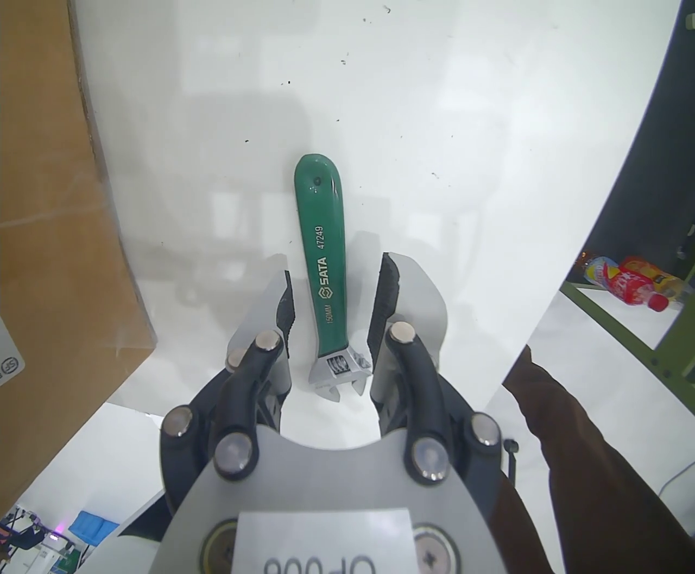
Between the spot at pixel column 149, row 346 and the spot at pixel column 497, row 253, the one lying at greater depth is the spot at pixel column 149, row 346.
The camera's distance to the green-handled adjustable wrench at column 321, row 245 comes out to 12.8 centimetres.
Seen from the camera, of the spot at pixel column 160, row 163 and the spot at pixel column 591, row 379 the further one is the spot at pixel column 591, row 379.
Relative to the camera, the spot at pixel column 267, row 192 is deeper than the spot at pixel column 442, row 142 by 2.1 centimetres.
